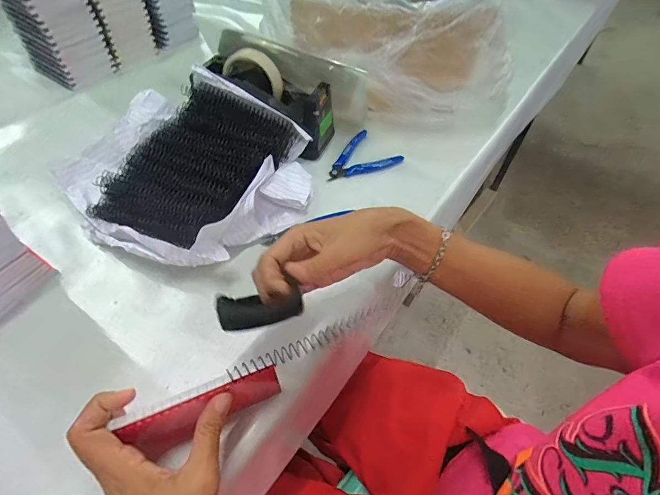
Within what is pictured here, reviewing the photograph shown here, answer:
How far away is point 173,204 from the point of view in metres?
0.43

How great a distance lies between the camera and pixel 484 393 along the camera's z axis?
1121 mm

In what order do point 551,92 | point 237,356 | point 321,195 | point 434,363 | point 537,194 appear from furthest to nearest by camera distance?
point 537,194
point 434,363
point 551,92
point 321,195
point 237,356

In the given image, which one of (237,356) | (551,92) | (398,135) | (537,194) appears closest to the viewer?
(237,356)

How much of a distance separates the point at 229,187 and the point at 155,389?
23.3cm

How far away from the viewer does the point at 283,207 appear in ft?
1.59

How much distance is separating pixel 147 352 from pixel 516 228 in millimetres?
1388

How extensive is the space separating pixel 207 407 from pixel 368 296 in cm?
20.4

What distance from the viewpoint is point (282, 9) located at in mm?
535

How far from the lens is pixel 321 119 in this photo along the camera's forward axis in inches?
21.25

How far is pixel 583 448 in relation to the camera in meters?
0.25

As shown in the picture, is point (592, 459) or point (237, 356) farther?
point (237, 356)

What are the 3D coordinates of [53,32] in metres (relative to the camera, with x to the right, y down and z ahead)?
(-0.432, -0.335, 0.585)

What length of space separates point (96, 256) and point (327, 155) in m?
0.33

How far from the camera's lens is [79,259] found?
43.7cm

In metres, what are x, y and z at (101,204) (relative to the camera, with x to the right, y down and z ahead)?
(-0.280, -0.052, 0.458)

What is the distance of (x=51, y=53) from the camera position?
61.2 centimetres

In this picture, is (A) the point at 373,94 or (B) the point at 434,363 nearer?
(A) the point at 373,94

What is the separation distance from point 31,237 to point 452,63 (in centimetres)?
57.9

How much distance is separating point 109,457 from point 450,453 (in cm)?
35.2

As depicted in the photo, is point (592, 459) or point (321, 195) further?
point (321, 195)

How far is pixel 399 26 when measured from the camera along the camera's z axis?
47.5cm

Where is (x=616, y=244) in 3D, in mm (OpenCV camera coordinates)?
(1166, -12, 1524)
